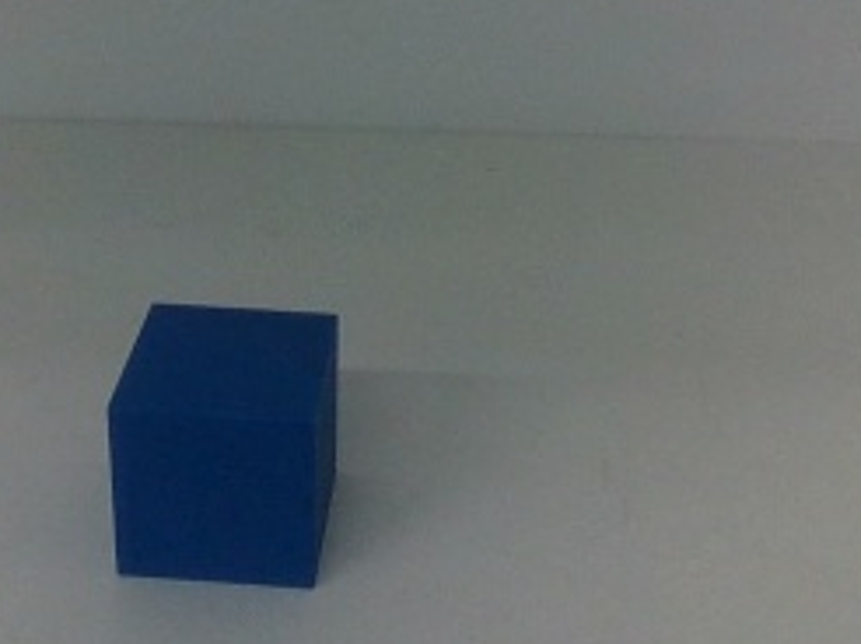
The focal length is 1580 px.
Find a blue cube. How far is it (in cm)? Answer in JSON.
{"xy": [225, 397], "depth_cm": 37.8}
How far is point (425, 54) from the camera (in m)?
0.65
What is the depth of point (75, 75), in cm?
65.7
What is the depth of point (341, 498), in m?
0.43
